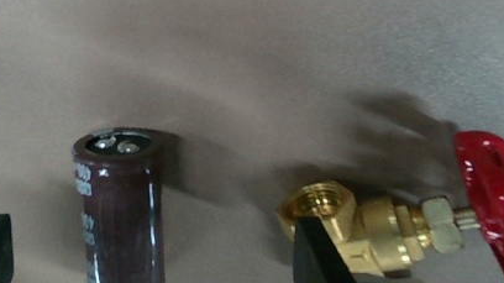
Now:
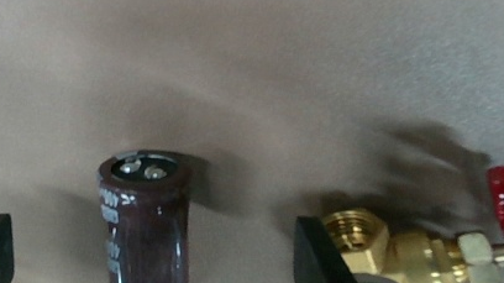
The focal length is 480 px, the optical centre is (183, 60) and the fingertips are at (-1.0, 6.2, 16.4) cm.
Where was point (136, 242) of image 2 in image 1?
[109, 213]
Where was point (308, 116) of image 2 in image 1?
[280, 93]
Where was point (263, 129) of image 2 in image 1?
[236, 105]
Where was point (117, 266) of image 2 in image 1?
[92, 237]
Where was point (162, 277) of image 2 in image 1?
[136, 248]
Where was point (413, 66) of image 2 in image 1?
[381, 41]
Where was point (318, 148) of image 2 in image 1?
[290, 123]
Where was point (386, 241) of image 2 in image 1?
[352, 210]
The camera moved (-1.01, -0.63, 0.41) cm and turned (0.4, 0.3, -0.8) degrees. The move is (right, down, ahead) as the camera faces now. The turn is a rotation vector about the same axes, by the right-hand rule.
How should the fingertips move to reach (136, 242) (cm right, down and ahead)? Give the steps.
In image 1: (109, 213)
Lens distortion: small
With the camera's turn undone = (109, 213) rotated by (-0.4, -0.3, 0.8) degrees = (104, 216)
Shift in x = 104 - 136 = -32 px
Pixels from centre = 104 - 183 = -79 px
Depth = (focal length * move right - pixels from centre * move ahead) / shift = (480 * (-1.01) - (-79) * 0.41) / (-32) = (-484.8 - (-32.39)) / (-32) = -452.41 / (-32) = 14.1 cm
Right of the camera = (x - centre x) * depth / focal length = (136 - 183) * 14.1 / 480 = -1.4 cm
Down from the camera = (y - centre y) * depth / focal length = (242 - 60) * 14.1 / 480 = 5.3 cm
Offset = (right, down, depth) - fingertips = (-1.4, 5.3, 14.1) - (-1.0, 6.2, 16.4) = (-0.4, -0.9, -2.3) cm
Between the fingers? maybe
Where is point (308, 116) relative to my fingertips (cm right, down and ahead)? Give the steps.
In image 1: (280, 93)
Lens distortion: small
With the camera's turn undone = (280, 93) rotated by (-0.4, -0.3, 0.8) degrees = (277, 98)
Shift in x = 277 - 308 = -31 px
Pixels from centre = 277 - 183 = 94 px
Depth = (focal length * move right - pixels from centre * move ahead) / shift = (480 * (-1.01) - 94 * 0.41) / (-31) = (-484.8 - 38.54) / (-31) = -523.34 / (-31) = 16.9 cm
Right of the camera = (x - centre x) * depth / focal length = (308 - 183) * 16.9 / 480 = 4.4 cm
Down from the camera = (y - centre y) * depth / focal length = (116 - 60) * 16.9 / 480 = 2.0 cm
Offset = (right, down, depth) - fingertips = (4.4, 2.0, 16.9) - (-1.0, 6.2, 16.4) = (5.4, -4.2, 0.5) cm
Between the fingers? no
